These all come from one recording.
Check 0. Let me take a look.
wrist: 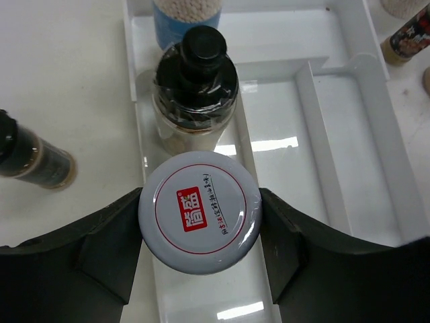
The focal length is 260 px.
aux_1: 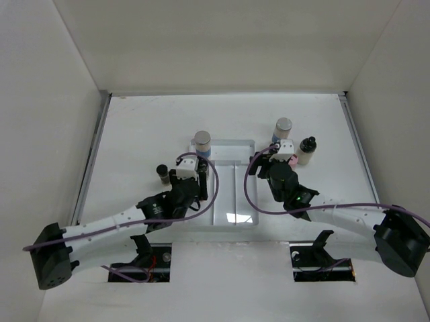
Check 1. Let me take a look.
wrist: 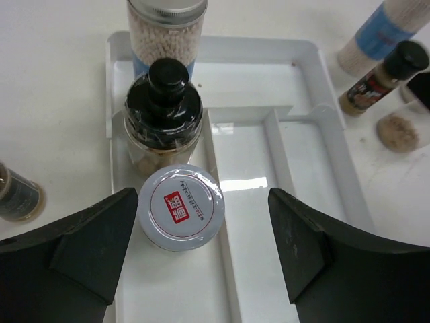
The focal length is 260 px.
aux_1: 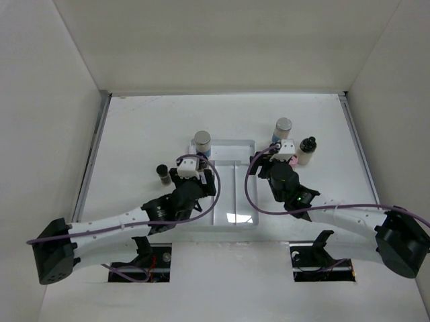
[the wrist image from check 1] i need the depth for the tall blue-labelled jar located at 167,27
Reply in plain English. Looks like 0.185 m.
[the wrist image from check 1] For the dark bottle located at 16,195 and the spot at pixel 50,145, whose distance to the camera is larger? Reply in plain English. It's the spot at pixel 50,145.
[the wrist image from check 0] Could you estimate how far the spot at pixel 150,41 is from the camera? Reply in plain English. Depth: 0.298 m.
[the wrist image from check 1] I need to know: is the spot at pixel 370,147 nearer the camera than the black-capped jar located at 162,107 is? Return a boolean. false
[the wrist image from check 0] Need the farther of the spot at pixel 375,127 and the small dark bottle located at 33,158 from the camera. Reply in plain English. The spot at pixel 375,127 is further away.
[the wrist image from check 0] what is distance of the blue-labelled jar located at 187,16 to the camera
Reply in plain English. Somewhere near 0.198 m.
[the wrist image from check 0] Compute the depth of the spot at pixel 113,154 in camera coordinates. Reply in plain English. I'd estimate 0.267 m.
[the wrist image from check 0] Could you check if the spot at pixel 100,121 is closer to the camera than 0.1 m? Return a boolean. false
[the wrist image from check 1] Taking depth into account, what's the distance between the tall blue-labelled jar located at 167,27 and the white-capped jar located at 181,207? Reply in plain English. Roughly 0.128 m.
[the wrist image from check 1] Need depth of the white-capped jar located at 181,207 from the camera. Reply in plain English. Depth: 0.182 m.
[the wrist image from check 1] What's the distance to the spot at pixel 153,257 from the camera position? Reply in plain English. Maybe 0.257 m.
